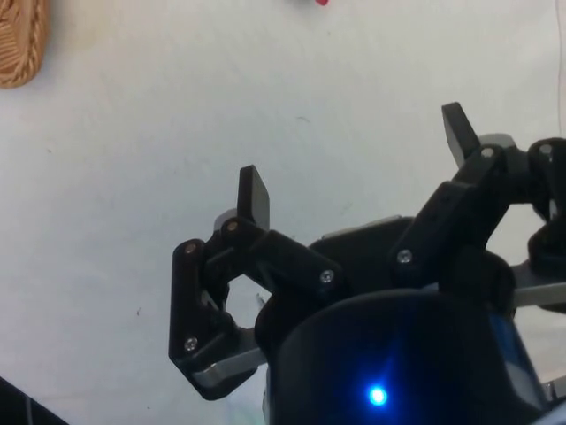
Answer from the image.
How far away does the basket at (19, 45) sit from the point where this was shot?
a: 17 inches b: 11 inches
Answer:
a
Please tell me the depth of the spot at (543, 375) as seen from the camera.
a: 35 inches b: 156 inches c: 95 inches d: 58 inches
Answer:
a
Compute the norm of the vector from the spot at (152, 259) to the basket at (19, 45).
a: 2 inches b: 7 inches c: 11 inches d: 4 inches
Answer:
c
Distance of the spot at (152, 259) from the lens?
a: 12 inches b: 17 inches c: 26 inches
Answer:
c
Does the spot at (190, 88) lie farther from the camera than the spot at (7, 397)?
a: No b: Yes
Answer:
a
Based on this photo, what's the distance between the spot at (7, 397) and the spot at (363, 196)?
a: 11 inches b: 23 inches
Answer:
b
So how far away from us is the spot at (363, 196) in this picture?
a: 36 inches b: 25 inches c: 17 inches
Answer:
b
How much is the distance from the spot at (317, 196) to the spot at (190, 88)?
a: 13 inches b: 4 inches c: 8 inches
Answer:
c
